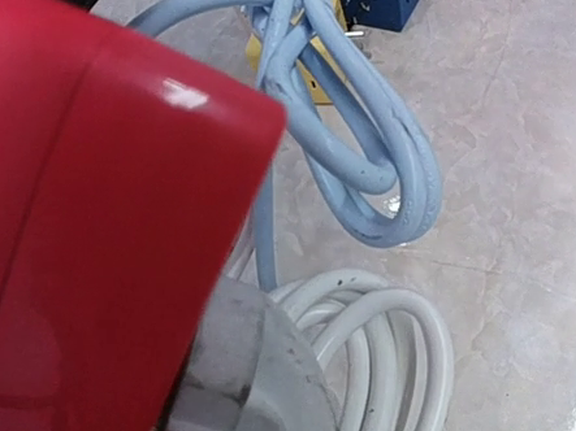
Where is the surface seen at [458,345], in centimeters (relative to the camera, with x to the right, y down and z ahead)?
(9.1, 6.9, 22.7)

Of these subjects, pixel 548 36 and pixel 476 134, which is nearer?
pixel 476 134

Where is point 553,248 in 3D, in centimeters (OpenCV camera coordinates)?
(15.3, 2.0, 23.4)

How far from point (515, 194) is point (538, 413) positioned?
0.129 meters

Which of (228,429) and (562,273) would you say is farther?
(562,273)

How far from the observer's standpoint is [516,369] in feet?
0.693

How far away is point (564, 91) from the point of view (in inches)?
10.98

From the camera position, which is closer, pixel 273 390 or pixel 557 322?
pixel 273 390

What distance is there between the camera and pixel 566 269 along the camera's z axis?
0.744ft

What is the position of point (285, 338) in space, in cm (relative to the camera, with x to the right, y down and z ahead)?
(0.0, 1.8, 6.4)

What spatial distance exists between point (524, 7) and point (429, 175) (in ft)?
1.017

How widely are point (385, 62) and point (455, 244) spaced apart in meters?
0.159

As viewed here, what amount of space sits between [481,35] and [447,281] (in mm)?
205

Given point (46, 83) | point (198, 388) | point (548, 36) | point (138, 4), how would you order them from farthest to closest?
point (138, 4) → point (548, 36) → point (198, 388) → point (46, 83)

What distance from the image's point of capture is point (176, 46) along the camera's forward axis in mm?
430

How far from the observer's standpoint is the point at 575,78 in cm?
28.2

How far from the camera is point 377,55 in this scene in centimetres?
34.3

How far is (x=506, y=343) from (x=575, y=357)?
4.1 centimetres

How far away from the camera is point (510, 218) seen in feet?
0.823

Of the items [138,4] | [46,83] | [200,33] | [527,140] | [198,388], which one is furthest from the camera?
[138,4]

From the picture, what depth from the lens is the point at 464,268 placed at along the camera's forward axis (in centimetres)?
24.6

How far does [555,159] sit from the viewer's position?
259 millimetres

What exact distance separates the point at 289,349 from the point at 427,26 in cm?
35.0
